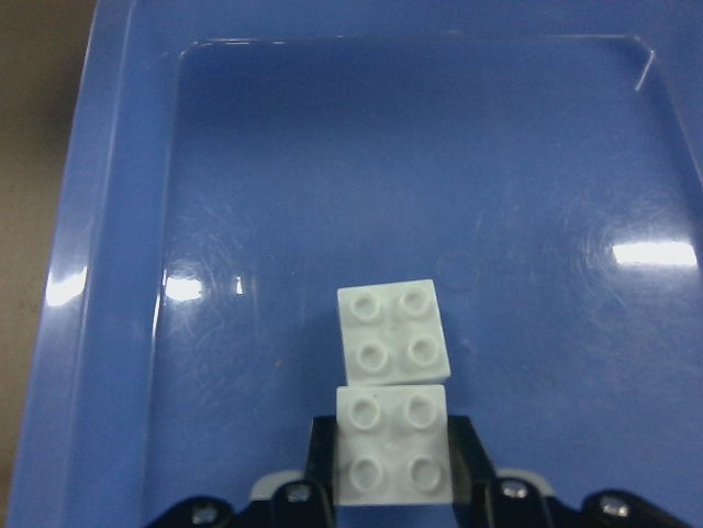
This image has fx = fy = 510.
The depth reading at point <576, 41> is 23.7 centimetres.
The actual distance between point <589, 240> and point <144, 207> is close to 16.9 centimetres.
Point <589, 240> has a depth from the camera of 19.8 centimetres.
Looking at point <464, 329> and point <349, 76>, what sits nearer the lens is point <464, 329>.
